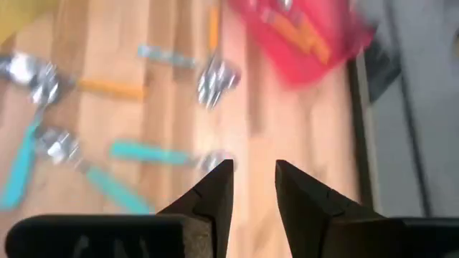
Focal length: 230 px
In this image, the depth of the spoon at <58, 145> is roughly three hundred thirteen millimetres.
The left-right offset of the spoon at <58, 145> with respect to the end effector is two hundred forty-eight millimetres to the left.
